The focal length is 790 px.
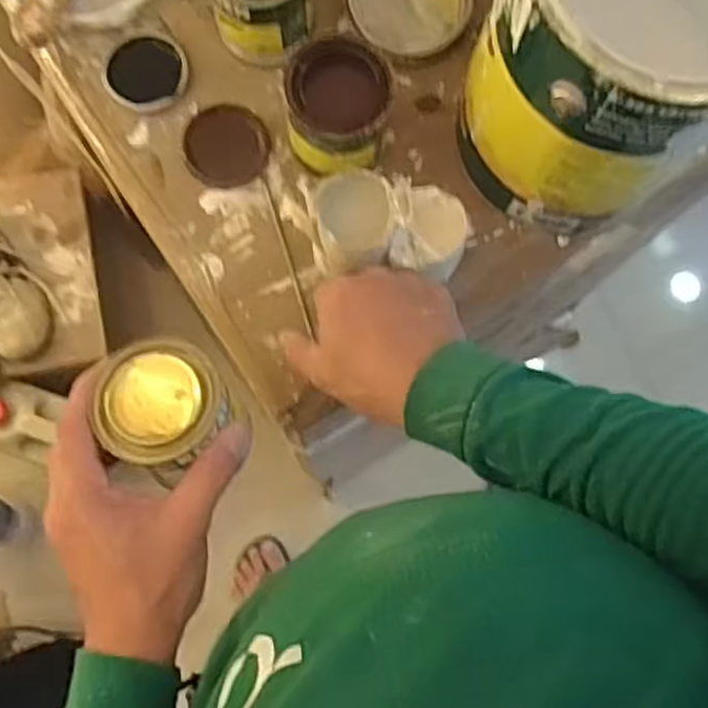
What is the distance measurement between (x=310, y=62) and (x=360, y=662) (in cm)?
38.7

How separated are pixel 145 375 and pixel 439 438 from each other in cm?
16.6

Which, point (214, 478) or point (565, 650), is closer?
point (565, 650)

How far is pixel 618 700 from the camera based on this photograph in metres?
0.247

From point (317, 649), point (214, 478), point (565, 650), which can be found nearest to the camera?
point (565, 650)

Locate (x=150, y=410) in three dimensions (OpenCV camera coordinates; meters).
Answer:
(-0.111, 0.031, 0.435)

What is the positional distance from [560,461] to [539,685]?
0.535 ft

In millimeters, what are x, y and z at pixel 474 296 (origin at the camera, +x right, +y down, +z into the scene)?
(91, -43, 596)

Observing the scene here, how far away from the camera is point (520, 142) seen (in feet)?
1.627

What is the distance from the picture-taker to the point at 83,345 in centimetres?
122.0

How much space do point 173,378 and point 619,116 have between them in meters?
0.276

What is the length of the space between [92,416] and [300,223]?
0.175 m

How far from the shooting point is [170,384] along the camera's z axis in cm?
43.7

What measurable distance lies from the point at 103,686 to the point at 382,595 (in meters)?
0.177

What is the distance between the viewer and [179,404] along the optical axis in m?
0.433

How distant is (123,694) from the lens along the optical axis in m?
0.399

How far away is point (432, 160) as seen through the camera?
0.595 m

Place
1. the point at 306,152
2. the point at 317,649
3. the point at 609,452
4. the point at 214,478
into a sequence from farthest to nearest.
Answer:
the point at 306,152 > the point at 214,478 > the point at 609,452 > the point at 317,649

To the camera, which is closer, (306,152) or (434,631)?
(434,631)

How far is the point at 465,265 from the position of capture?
589 mm

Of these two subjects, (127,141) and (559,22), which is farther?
(127,141)

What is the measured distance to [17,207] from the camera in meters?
1.246

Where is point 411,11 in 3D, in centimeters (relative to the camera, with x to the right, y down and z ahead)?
(4.3, -25.2, 59.9)
